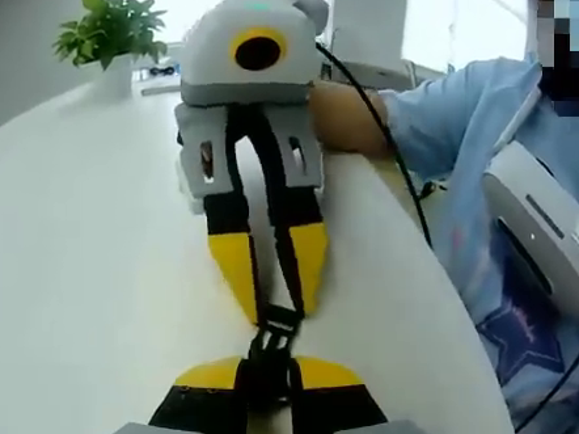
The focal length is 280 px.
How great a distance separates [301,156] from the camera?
148 mm

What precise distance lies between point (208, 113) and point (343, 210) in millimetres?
140

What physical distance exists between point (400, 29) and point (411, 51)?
21.8cm

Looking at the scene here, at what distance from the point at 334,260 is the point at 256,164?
0.148m

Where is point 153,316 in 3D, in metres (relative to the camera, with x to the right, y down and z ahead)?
(-0.073, 0.054, 0.131)

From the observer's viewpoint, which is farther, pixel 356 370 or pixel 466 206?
pixel 466 206

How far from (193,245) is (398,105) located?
0.966 feet

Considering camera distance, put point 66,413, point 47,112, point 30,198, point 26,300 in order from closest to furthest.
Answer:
point 66,413, point 26,300, point 30,198, point 47,112

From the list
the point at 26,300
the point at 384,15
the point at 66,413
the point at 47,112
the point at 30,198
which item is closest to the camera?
the point at 66,413

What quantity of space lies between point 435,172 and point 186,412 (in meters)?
0.363

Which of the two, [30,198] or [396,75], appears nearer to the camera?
[30,198]

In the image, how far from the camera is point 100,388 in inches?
3.55

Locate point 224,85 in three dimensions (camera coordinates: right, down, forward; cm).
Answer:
(-3.0, -6.5, 12.4)

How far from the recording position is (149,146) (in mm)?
320

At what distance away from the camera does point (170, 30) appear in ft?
5.133

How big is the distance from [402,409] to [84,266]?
0.210m

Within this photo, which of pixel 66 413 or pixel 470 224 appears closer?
pixel 66 413

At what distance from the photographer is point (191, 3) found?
1.495 metres

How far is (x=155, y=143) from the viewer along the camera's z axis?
0.327 m

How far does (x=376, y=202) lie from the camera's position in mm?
251

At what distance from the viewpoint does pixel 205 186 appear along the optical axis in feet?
0.415

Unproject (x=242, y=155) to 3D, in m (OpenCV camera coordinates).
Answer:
(-0.052, -0.070, 0.306)

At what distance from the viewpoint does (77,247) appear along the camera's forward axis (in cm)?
16.3
